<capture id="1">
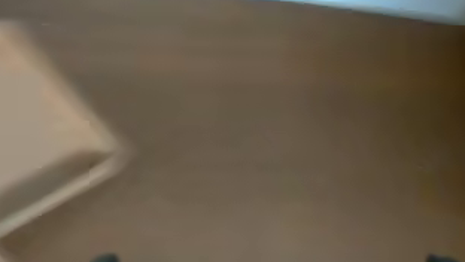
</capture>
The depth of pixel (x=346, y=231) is 0.592 meters.
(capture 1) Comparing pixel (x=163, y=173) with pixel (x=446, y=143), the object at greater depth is pixel (x=446, y=143).
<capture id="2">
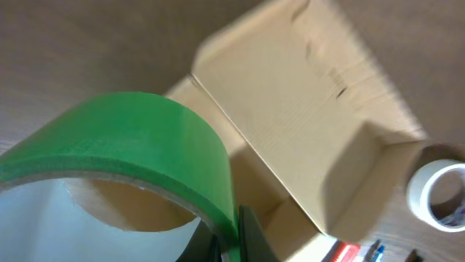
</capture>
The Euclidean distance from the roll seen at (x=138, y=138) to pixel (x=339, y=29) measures 0.294 meters.
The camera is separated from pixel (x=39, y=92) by 0.292 meters.
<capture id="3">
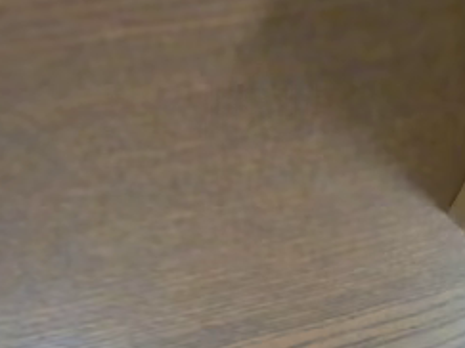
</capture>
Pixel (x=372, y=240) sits 0.271 meters from the camera.
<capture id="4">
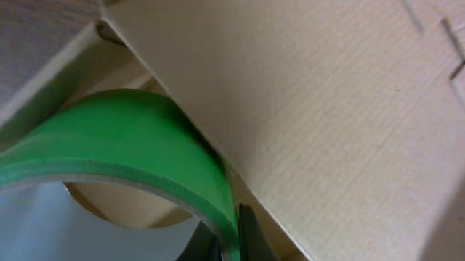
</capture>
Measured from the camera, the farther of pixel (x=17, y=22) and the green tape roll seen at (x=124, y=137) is pixel (x=17, y=22).
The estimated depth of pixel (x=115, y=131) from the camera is 0.078 meters.
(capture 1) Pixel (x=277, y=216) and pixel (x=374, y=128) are 0.196 meters apart.
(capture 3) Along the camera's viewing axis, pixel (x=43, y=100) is 0.266 meters out.
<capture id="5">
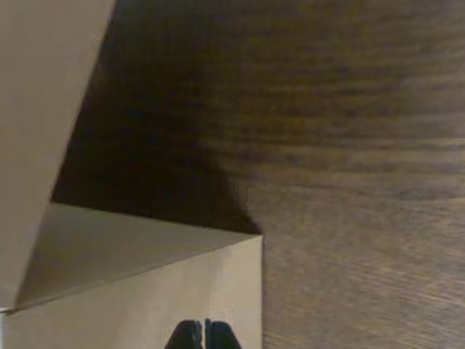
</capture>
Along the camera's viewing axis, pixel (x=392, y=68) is 0.146 meters out.
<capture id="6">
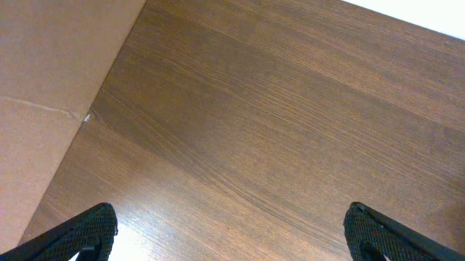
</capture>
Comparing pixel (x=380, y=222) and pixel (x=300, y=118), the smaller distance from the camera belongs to pixel (x=380, y=222).
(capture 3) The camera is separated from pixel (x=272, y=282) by 0.277 meters.
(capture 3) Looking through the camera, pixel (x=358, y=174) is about 0.266 meters away.
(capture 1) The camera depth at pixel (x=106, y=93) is 0.607 meters.
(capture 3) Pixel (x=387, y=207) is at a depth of 0.268 meters.
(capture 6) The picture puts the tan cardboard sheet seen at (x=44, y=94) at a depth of 0.431 meters.
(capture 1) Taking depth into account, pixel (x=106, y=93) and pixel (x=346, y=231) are 0.340 meters apart.
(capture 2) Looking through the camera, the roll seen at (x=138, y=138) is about 0.078 meters away.
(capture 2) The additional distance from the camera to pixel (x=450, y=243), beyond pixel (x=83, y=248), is 0.215 meters.
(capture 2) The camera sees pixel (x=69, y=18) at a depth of 0.284 meters.
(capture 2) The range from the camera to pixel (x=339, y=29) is 0.287 meters.
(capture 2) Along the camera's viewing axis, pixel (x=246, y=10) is 0.289 meters out.
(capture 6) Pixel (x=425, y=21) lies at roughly 0.411 meters from the camera.
